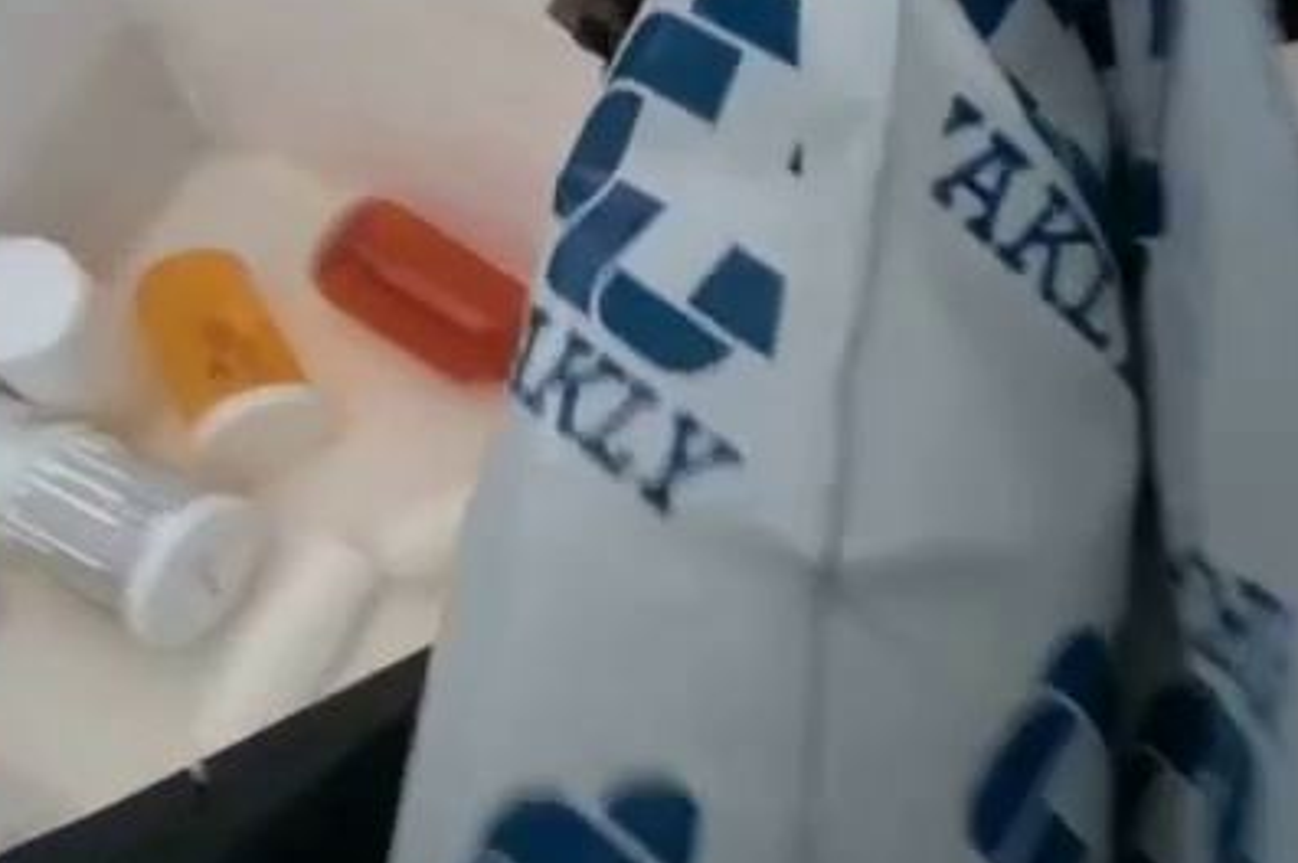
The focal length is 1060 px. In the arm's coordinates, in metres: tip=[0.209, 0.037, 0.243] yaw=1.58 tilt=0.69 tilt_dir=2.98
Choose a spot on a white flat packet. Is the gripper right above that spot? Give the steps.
White flat packet: at (884, 531)
Spot straight below the gripper: (793, 691)
Gap right in the picture ≈ -0.005 m, ignoring height (the point only appears right of the landing spot because of the viewpoint)
Gap up in the picture ≈ 0.002 m
Picture right, in the arm's axes = (cos(yaw), sin(yaw)) = (cos(1.58), sin(1.58)) = (-0.009, 1.000)
Picture up, in the arm's axes = (-sin(yaw), cos(yaw)) = (-1.000, -0.009)
Move = gap right · picture right + gap up · picture up = -0.005 · (-0.009, 1.000) + 0.002 · (-1.000, -0.009) = (-0.002, -0.005) m
Goal = tip + move = (0.209, 0.037) + (-0.002, -0.005) = (0.207, 0.032) m
Length of the move = √((-0.002)² + (-0.005)²) = 0.005 m
Lined up (within 0.02 m)? 0.005 < 0.02, so yes
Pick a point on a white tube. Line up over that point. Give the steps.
White tube: at (312, 609)
Spot straight below the gripper: (793, 691)
Gap right in the picture ≈ -0.102 m
Gap up in the picture ≈ 0.061 m
Picture right, in the arm's axes = (cos(yaw), sin(yaw)) = (cos(1.58), sin(1.58)) = (-0.009, 1.000)
Picture up, in the arm's axes = (-sin(yaw), cos(yaw)) = (-1.000, -0.009)
Move = gap right · picture right + gap up · picture up = -0.102 · (-0.009, 1.000) + 0.061 · (-1.000, -0.009) = (-0.060, -0.103) m
Goal = tip + move = (0.209, 0.037) + (-0.060, -0.103) = (0.149, -0.066) m
Length of the move = √((-0.060)² + (-0.103)²) = 0.119 m
Lined up before moving (within 0.02 m)? 0.119 ≥ 0.02, so no
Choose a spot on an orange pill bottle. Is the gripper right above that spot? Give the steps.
Orange pill bottle: at (223, 351)
Spot straight below the gripper: (793, 691)
Gap right in the picture ≈ -0.138 m
Gap up in the picture ≈ 0.145 m
Picture right, in the arm's axes = (cos(yaw), sin(yaw)) = (cos(1.58), sin(1.58)) = (-0.009, 1.000)
Picture up, in the arm's axes = (-sin(yaw), cos(yaw)) = (-1.000, -0.009)
Move = gap right · picture right + gap up · picture up = -0.138 · (-0.009, 1.000) + 0.145 · (-1.000, -0.009) = (-0.144, -0.139) m
Goal = tip + move = (0.209, 0.037) + (-0.144, -0.139) = (0.065, -0.102) m
Length of the move = √((-0.144)² + (-0.139)²) = 0.200 m
Lined up (within 0.02 m)? 0.200 ≥ 0.02, so no
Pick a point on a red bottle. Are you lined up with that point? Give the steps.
Red bottle: at (429, 286)
Spot straight below the gripper: (793, 691)
Gap right in the picture ≈ -0.072 m
Gap up in the picture ≈ 0.172 m
Picture right, in the arm's axes = (cos(yaw), sin(yaw)) = (cos(1.58), sin(1.58)) = (-0.009, 1.000)
Picture up, in the arm's axes = (-sin(yaw), cos(yaw)) = (-1.000, -0.009)
Move = gap right · picture right + gap up · picture up = -0.072 · (-0.009, 1.000) + 0.172 · (-1.000, -0.009) = (-0.171, -0.074) m
Goal = tip + move = (0.209, 0.037) + (-0.171, -0.074) = (0.038, -0.037) m
Length of the move = √((-0.171)² + (-0.074)²) = 0.186 m
Lined up (within 0.02 m)? 0.186 ≥ 0.02, so no
